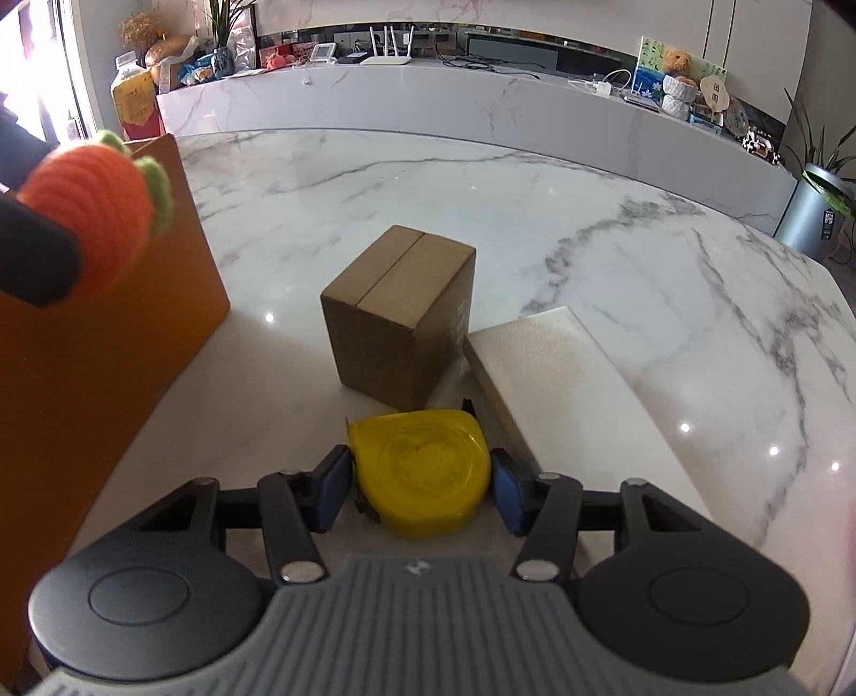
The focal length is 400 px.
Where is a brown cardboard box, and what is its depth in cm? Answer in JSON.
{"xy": [396, 310], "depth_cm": 14.4}
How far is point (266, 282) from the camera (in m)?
0.242
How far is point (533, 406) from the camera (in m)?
0.153
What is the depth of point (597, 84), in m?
1.176
